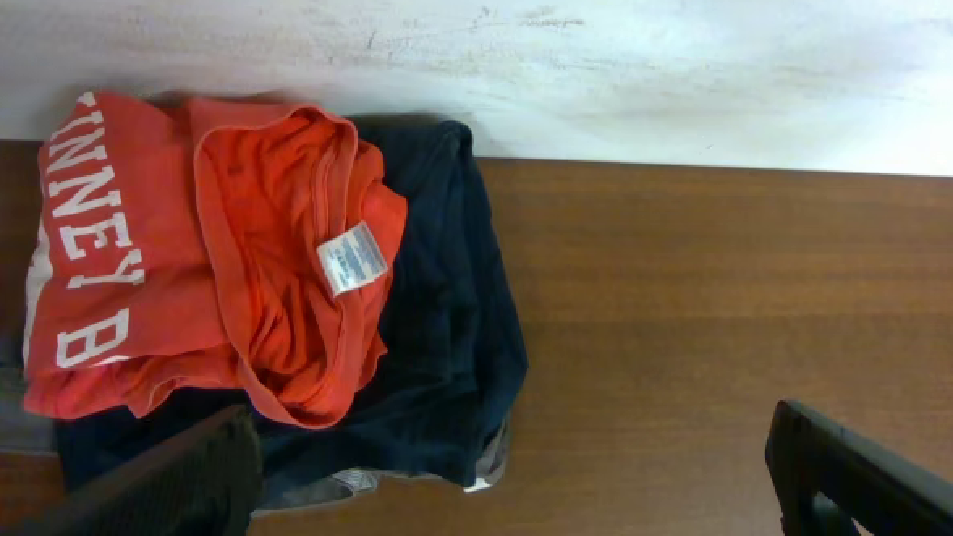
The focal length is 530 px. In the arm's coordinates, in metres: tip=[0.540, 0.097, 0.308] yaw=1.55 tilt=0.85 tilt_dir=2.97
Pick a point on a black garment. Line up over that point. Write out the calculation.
Black garment: at (416, 428)
Where the gripper would land: (444, 446)
Error right in the image: about -0.017 m
Error up in the image: about 0.010 m
Image right, in the arm's axes = (cos(yaw), sin(yaw)) = (cos(1.55), sin(1.55)) = (0.021, 1.000)
Image up, in the arm's axes = (-sin(yaw), cos(yaw)) = (-1.000, 0.021)
Move = error right * image right + error up * image up = -0.017 * (0.021, 1.000) + 0.010 * (-1.000, 0.021) = (-0.010, -0.017) m
New position = tip + move = (0.540, 0.097) + (-0.010, -0.017) = (0.530, 0.080) m
Distance to move = sqrt((-0.010)^2 + (-0.017)^2) = 0.01972 m
Already lined up (within 0.02 m)? 0.01972 < 0.02, so yes
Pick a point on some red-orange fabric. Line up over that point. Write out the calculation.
Red-orange fabric: at (245, 180)
Where the gripper would land: (444, 446)
Error right in the image: about -0.131 m
Error up in the image: about 0.148 m
Image right, in the arm's axes = (cos(yaw), sin(yaw)) = (cos(1.55), sin(1.55)) = (0.021, 1.000)
Image up, in the arm's axes = (-sin(yaw), cos(yaw)) = (-1.000, 0.021)
Move = error right * image right + error up * image up = -0.131 * (0.021, 1.000) + 0.148 * (-1.000, 0.021) = (-0.151, -0.128) m
New position = tip + move = (0.540, 0.097) + (-0.151, -0.128) = (0.389, -0.031) m
Distance to move = sqrt((-0.151)^2 + (-0.128)^2) = 0.198 m
Already lined up (within 0.02 m)? 0.198 >= 0.02, so no
